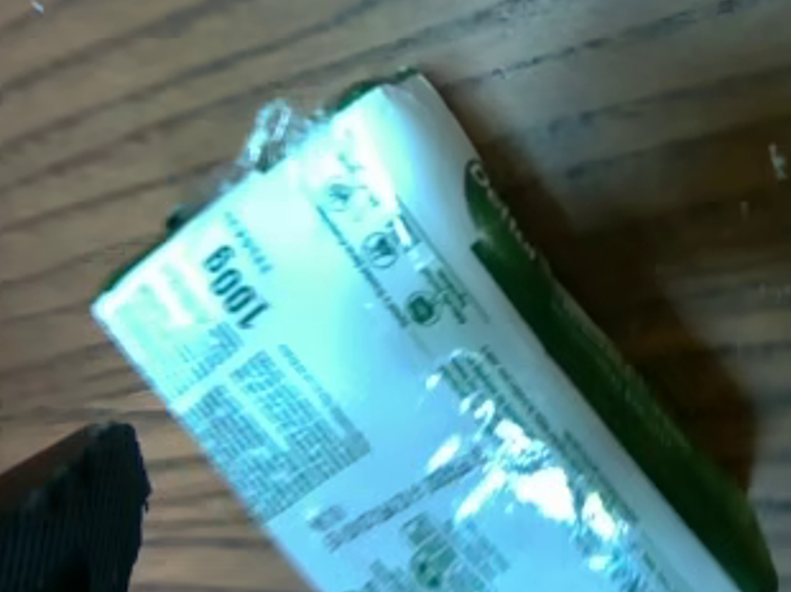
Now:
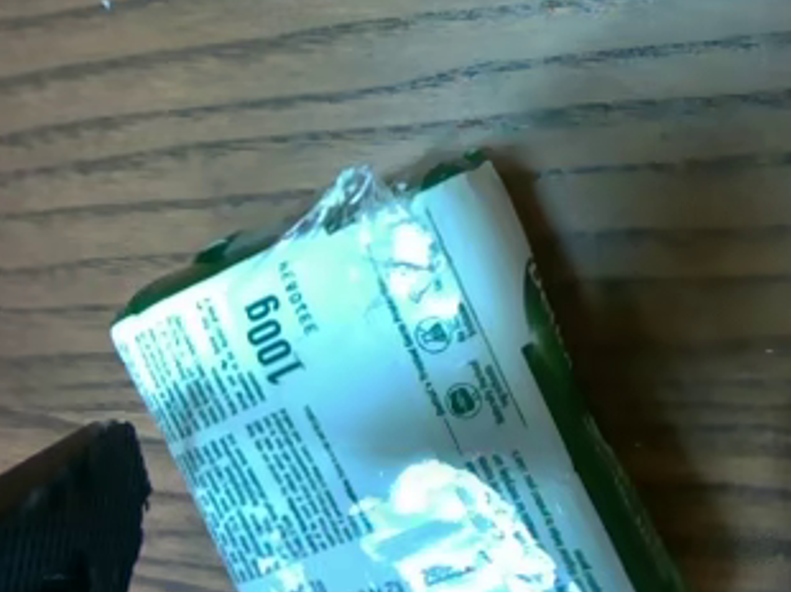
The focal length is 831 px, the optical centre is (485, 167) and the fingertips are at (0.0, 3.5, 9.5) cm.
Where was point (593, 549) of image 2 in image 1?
[582, 428]
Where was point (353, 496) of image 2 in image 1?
[345, 420]
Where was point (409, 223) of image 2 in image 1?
[333, 146]
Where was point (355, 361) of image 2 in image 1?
[314, 291]
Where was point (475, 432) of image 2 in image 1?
[441, 336]
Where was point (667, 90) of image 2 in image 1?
out of view
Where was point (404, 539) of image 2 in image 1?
[400, 452]
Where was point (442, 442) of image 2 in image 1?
[412, 352]
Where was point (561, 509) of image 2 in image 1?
[542, 394]
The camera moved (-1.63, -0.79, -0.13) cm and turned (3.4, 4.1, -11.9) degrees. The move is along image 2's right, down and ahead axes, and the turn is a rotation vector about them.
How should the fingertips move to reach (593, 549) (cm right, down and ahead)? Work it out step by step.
In image 1: (582, 428)
Lens distortion: small
With the camera's turn undone = (582, 428) rotated by (-3.4, -4.1, 11.9) degrees = (462, 491)
Disparity in x = 462 - 593 = -131 px
Pixels from centre = 462 - 485 = -23 px
Depth = (focal length * move right - pixels from centre * move ahead) / disparity = (831 * (-1.63) - (-23) * (-0.13)) / (-131) = (-1354.53 - 2.99) / (-131) = -1357.52 / (-131) = 10.4 cm
Right of the camera = (x - centre x) * depth / focal length = (593 - 485) * 10.4 / 831 = 1.4 cm
Down from the camera = (y - centre y) * depth / focal length = (549 - 167) * 10.4 / 831 = 4.8 cm
Offset = (right, down, depth) - fingertips = (1.4, 4.8, 10.4) - (0.0, 3.5, 9.5) = (1.4, 1.3, 0.9) cm
Between the fingers? maybe
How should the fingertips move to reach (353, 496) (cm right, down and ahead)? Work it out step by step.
In image 1: (345, 420)
Lens distortion: small
With the camera's turn undone = (345, 420) rotated by (-3.4, -4.1, 11.9) degrees = (223, 437)
Disparity in x = 223 - 353 = -130 px
Pixels from centre = 223 - 485 = -262 px
Depth = (focal length * move right - pixels from centre * move ahead) / disparity = (831 * (-1.63) - (-262) * (-0.13)) / (-130) = (-1354.53 - 34.06) / (-130) = -1388.59 / (-130) = 10.7 cm
Right of the camera = (x - centre x) * depth / focal length = (353 - 485) * 10.7 / 831 = -1.7 cm
Down from the camera = (y - centre y) * depth / focal length = (496 - 167) * 10.7 / 831 = 4.2 cm
Offset = (right, down, depth) - fingertips = (-1.7, 4.2, 10.7) - (0.0, 3.5, 9.5) = (-1.7, 0.7, 1.2) cm
Between the fingers? maybe
